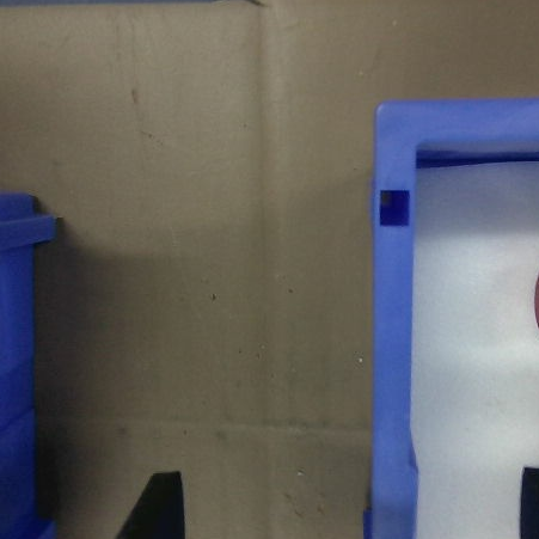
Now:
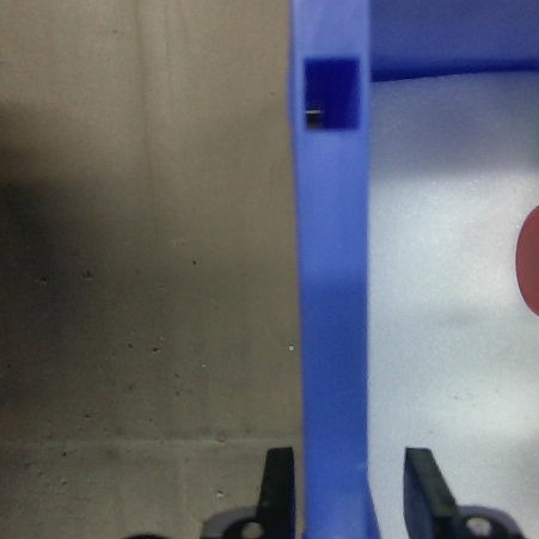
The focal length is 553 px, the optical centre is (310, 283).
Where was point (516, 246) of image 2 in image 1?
[535, 289]
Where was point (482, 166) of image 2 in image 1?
[509, 228]
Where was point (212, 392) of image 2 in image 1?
[298, 390]
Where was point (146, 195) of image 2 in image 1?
[258, 241]
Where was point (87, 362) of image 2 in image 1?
[208, 362]
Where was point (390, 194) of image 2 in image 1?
[438, 247]
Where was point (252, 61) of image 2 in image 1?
[340, 148]
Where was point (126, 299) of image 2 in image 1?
[239, 316]
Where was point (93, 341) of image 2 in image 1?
[213, 346]
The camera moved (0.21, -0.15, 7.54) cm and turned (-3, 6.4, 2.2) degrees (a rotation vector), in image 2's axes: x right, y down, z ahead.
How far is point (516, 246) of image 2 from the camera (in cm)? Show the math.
In image 1: (535, 289)
Lens distortion: small
Corrected for the turn = (535, 289) rotated by (3, -6.4, -2.2) degrees = (466, 253)
Shift in x = 466 − 516 = -50 px
Pixels from centre = 466 − 310 = 156 px
Depth = (focal length × move right − pixels from centre × move ahead) / shift = (553 × 0.21 − 156 × 7.54) / (-50) = (116.13 − 1176.24) / (-50) = -1060.11 / (-50) = 21.2 cm
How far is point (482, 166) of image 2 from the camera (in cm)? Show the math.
In image 1: (509, 228)
Lens distortion: small
Corrected for the turn = (509, 228) rotated by (3, -6.4, -2.2) degrees = (440, 195)
Shift in x = 440 − 482 = -42 px
Pixels from centre = 440 − 310 = 130 px
Depth = (focal length × move right − pixels from centre × move ahead) / shift = (553 × 0.21 − 130 × 7.54) / (-42) = (116.13 − 980.2) / (-42) = -864.07 / (-42) = 20.6 cm
